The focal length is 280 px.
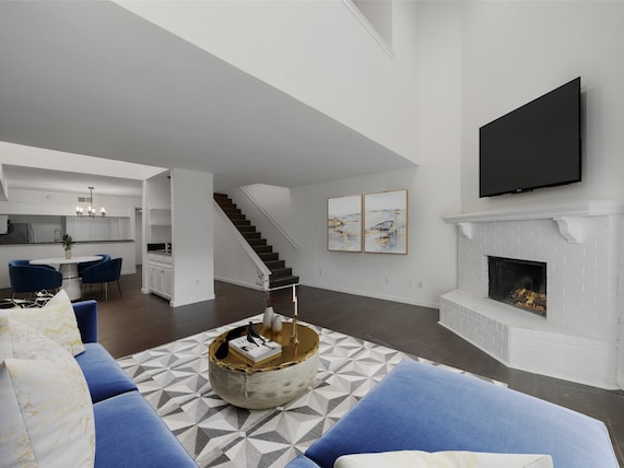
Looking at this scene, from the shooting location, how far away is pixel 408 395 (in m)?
1.39

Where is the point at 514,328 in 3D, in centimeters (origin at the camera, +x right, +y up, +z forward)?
(202, -94, 277)

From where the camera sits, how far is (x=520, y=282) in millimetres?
3468

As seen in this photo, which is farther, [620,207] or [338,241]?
[338,241]

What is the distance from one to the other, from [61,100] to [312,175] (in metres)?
3.89

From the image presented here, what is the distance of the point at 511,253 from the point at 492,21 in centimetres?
327

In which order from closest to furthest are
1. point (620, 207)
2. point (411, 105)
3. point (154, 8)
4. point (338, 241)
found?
point (154, 8)
point (620, 207)
point (411, 105)
point (338, 241)

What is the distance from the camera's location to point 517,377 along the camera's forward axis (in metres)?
2.56

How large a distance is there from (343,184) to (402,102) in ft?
6.68

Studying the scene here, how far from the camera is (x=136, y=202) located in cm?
959

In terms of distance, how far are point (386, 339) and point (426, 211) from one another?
7.88ft

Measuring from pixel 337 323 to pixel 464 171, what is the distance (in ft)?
10.0

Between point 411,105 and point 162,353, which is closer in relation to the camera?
point 162,353

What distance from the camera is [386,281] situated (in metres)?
5.30

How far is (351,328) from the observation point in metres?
3.80

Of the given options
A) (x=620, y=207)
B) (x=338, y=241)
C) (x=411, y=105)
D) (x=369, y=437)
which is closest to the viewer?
(x=369, y=437)

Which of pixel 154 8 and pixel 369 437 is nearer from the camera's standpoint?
pixel 369 437

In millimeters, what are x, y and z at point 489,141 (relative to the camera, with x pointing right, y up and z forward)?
(2377, 1238, 3732)

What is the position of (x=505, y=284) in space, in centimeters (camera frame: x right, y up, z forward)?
(251, -66, 360)

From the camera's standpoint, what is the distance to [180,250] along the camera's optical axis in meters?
5.10

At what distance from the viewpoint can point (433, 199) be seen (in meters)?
4.70

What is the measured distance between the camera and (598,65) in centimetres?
275

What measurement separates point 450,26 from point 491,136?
2.21m
